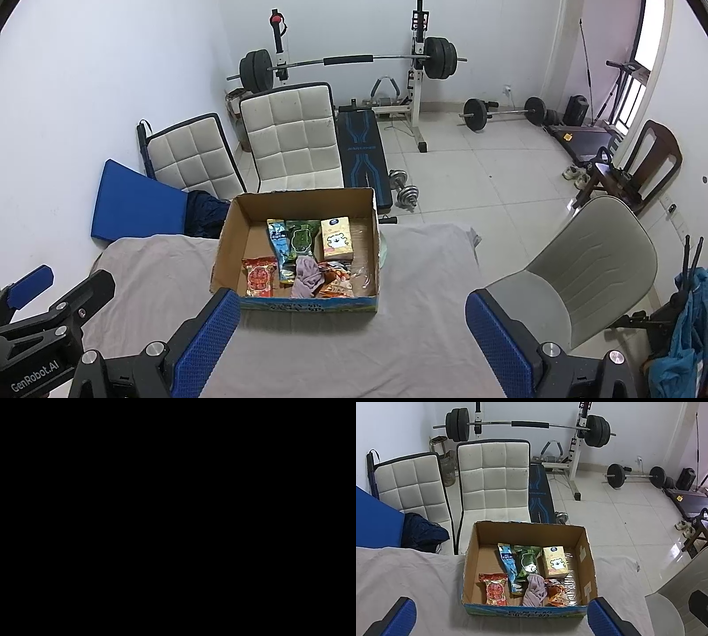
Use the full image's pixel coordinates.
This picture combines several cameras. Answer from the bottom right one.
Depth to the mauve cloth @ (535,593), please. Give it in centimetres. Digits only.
51.8
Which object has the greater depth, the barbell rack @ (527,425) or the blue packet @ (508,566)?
barbell rack
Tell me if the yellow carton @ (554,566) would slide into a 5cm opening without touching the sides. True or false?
false
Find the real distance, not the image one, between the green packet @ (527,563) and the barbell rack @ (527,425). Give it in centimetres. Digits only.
141.1
